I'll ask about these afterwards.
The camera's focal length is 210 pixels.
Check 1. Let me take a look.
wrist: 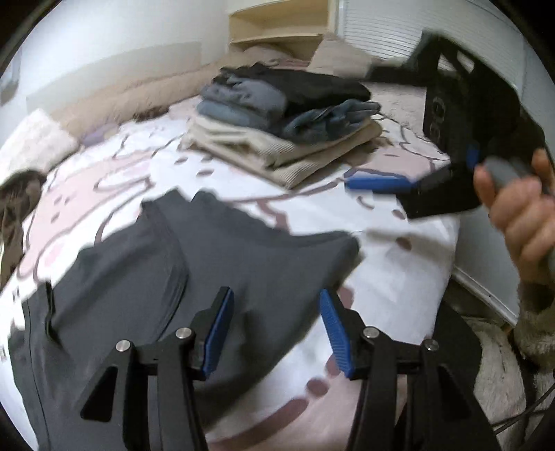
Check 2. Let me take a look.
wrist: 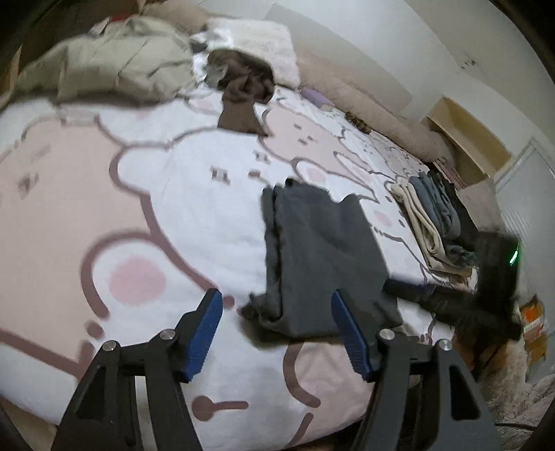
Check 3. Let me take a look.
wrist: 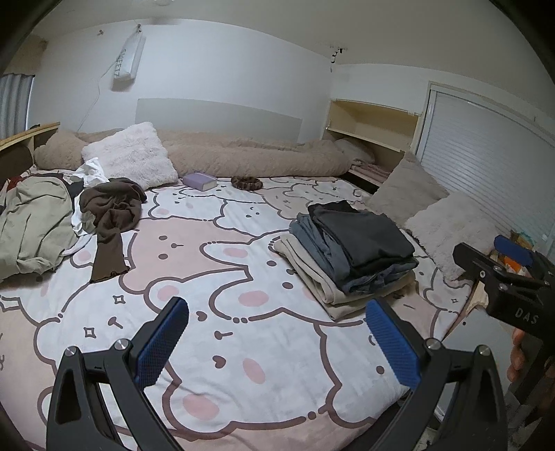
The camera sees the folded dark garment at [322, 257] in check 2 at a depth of 23cm.
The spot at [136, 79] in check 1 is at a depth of 67cm.
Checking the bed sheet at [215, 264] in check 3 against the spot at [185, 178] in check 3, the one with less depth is the bed sheet at [215, 264] in check 3.
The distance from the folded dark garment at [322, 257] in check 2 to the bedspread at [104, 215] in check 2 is 23cm.
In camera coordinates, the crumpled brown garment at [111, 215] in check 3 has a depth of 47cm.
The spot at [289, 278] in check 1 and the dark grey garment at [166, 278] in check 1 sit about 10cm from each other.
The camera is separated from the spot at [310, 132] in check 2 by 50cm.
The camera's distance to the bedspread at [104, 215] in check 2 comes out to 15cm.
